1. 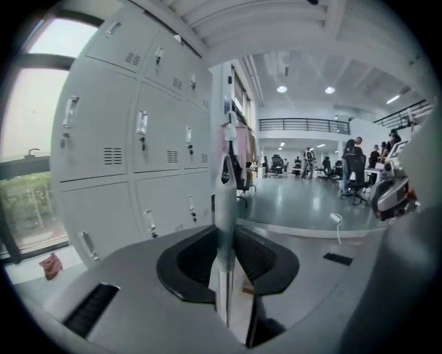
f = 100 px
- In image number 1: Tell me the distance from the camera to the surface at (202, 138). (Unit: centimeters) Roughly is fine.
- 73 centimeters
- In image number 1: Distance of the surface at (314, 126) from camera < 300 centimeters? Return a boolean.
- false
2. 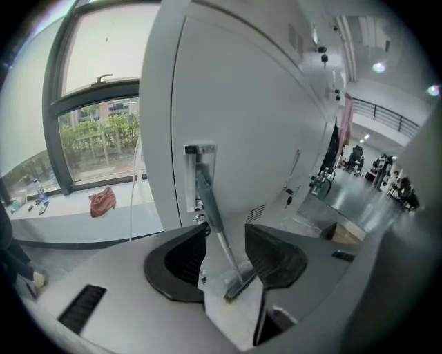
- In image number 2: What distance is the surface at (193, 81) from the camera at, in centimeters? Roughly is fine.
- 8 centimeters
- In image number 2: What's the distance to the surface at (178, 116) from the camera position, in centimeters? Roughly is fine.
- 9 centimeters
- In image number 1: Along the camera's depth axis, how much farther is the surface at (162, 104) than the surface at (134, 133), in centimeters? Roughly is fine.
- 9 centimeters
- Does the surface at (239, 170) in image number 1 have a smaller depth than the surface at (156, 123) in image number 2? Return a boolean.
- false
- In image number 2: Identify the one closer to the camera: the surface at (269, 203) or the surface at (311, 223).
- the surface at (269, 203)
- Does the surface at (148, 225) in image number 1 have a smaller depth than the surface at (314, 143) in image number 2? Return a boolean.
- false
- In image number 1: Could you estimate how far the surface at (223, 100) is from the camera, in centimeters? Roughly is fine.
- 190 centimeters
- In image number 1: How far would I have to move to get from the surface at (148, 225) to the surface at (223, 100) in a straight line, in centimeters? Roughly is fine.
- 240 centimeters
